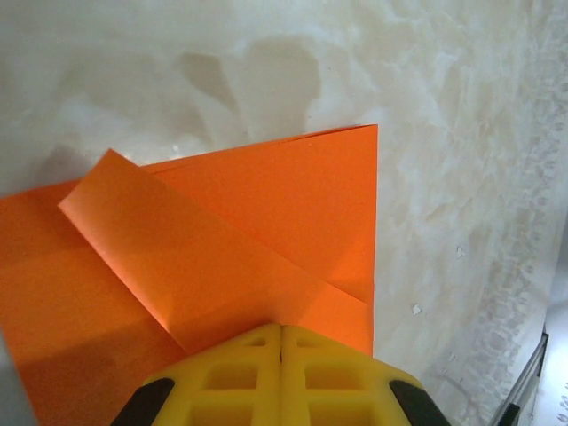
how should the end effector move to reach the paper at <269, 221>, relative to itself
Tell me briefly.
Should be 0 cm to the left, 3 cm up and 0 cm forward.
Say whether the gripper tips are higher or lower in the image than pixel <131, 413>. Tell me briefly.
In the image, the gripper tips appear higher than pixel <131, 413>.
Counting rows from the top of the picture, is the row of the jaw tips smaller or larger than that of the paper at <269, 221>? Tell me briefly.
The row number is larger for the jaw tips.
